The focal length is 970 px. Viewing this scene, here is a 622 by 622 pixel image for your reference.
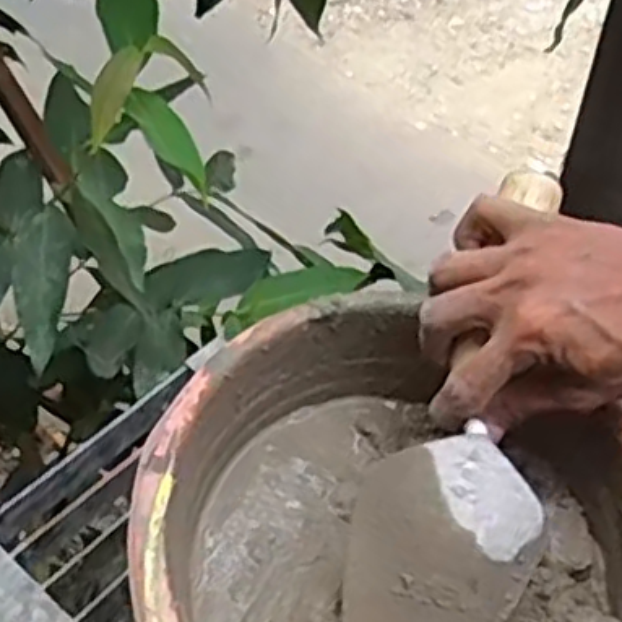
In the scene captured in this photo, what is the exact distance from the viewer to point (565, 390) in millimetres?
474

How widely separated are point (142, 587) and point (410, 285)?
126.0 centimetres

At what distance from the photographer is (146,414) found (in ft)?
2.433

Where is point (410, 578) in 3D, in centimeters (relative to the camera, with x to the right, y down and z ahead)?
(4.8, 12.9, 47.0)

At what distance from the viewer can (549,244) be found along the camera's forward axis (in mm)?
479

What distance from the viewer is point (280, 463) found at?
56.1 cm

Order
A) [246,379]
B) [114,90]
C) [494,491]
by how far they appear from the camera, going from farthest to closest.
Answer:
[114,90] > [246,379] > [494,491]

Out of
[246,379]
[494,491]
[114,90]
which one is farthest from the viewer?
[114,90]

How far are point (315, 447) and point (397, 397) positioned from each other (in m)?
0.063

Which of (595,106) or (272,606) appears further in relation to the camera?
(595,106)

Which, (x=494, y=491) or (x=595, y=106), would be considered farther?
(x=595, y=106)

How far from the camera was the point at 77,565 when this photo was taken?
669mm

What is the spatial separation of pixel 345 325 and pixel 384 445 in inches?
3.03

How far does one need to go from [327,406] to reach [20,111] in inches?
42.41

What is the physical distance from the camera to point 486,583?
47.2 centimetres

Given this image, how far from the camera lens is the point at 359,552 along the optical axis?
466 millimetres

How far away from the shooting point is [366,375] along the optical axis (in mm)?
590

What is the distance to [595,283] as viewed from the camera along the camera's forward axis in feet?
1.503

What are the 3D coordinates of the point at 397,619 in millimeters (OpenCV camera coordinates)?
(41, 148, 470)

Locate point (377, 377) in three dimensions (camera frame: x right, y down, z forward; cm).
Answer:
(4.1, 4.0, 59.2)

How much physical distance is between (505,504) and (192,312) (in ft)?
3.368

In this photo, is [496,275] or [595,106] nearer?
[496,275]

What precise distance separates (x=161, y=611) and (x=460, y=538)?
145mm
